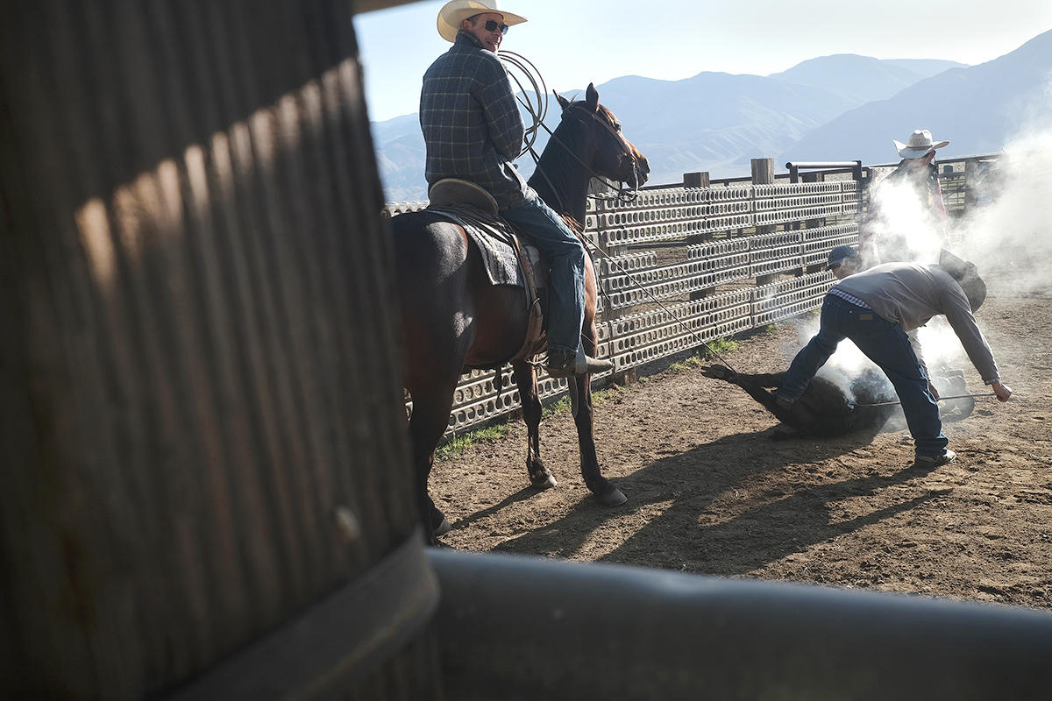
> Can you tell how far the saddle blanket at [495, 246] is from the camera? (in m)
Roughly 4.76m
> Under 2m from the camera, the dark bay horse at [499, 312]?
Nope
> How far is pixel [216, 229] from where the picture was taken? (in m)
Roughly 1.90m
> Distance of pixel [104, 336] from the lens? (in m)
Roughly 1.86m
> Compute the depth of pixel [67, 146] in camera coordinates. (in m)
Roughly 1.86m
